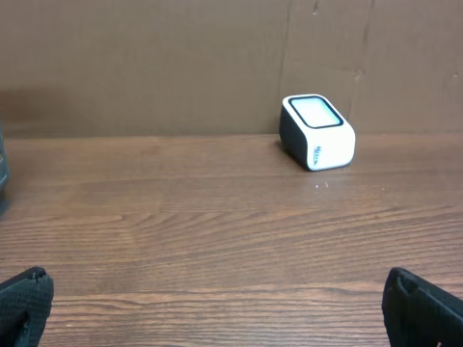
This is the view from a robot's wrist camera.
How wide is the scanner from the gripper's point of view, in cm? 12.2
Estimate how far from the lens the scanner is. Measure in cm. 48.3
